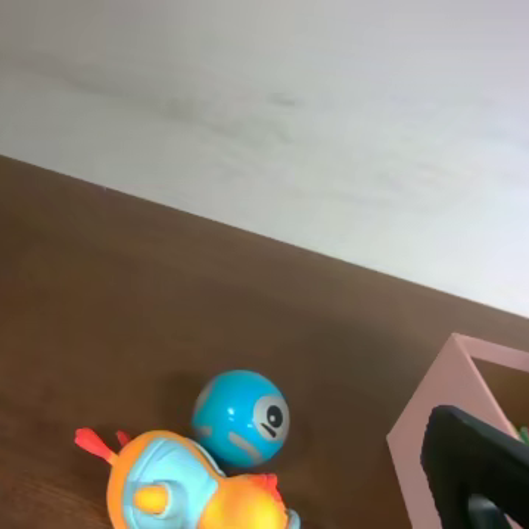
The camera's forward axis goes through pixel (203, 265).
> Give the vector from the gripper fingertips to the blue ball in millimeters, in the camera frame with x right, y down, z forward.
(23, 49, 176)
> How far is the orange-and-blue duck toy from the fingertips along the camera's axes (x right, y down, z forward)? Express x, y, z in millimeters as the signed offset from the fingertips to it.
(-13, 72, 125)
